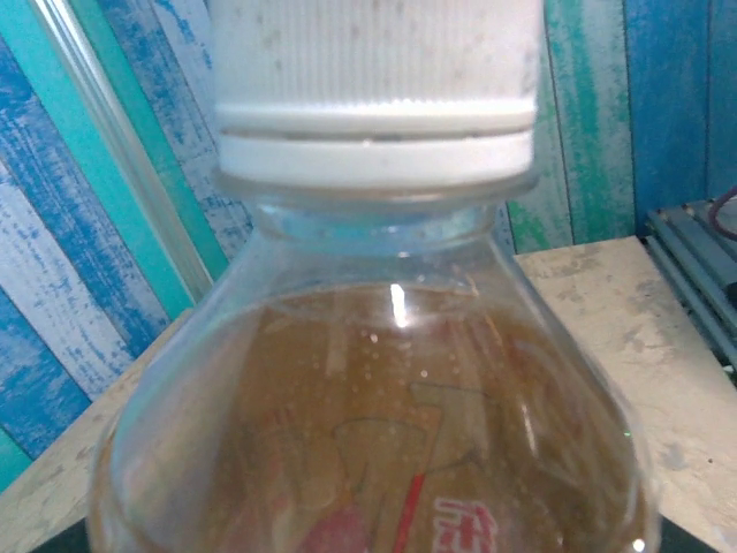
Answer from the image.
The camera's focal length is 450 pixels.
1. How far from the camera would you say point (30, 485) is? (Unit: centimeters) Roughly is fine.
about 48cm
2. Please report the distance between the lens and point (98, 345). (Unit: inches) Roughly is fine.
about 25in
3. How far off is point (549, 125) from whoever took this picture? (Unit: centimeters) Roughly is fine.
about 57cm
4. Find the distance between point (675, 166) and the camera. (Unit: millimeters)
about 564mm
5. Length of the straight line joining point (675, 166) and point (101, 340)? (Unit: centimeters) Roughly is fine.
about 81cm
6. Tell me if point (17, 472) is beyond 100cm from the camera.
nope
